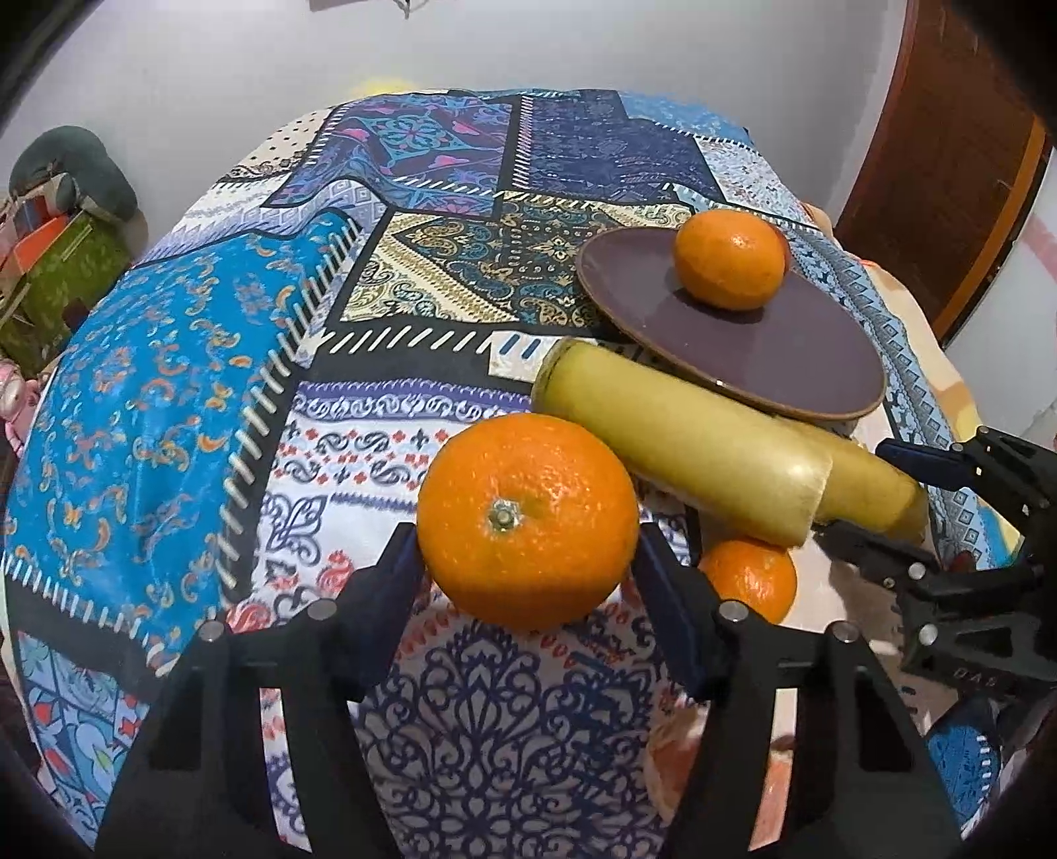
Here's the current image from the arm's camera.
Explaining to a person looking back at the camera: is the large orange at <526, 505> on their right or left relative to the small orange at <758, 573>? Right
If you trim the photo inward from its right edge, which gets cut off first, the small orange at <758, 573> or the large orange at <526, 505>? The small orange
